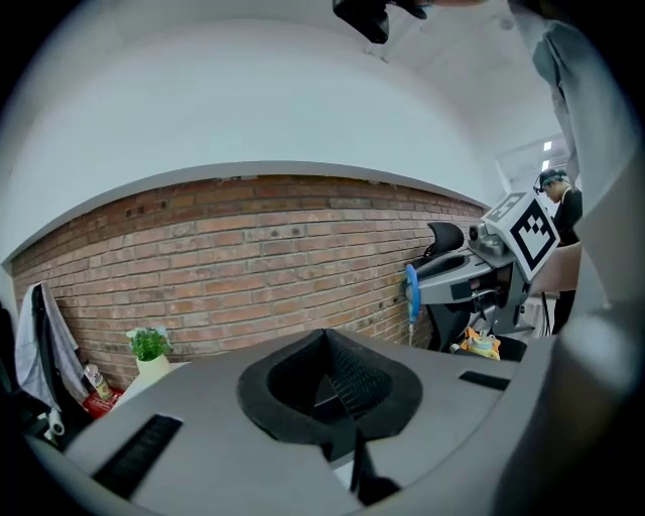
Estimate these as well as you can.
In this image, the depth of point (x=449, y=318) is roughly 65.2 cm.
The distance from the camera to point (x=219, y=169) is 43.3 cm.
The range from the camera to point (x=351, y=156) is 57.0 cm.
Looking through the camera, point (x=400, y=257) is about 82.5 cm away.
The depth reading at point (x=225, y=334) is 50.7 cm.
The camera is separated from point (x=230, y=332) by 51.5 cm.
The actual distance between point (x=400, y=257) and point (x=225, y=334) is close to 95.6 cm.
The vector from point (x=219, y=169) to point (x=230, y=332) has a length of 61.7 cm.
